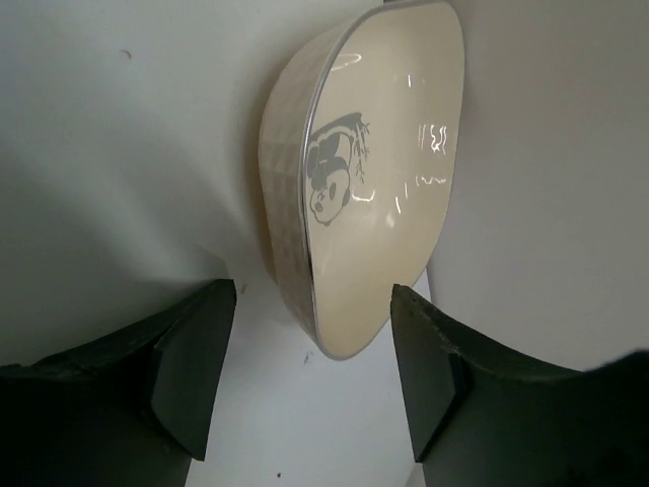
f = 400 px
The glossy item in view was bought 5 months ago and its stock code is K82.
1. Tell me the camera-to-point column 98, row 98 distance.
91 mm from the camera.
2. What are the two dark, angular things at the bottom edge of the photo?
They are the fingers of the gripper.
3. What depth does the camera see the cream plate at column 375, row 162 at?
Maybe 202 mm.
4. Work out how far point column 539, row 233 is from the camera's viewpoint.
Around 261 mm.
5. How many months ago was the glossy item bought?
It was bought 5 months ago.
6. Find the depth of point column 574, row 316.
313 mm, roughly.
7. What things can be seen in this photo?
The photo shows a cream dish with a panda design, a white surface, a plain pale wall or panel, and two dark gripper fingers.
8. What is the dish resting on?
The dish is resting on a white surface.
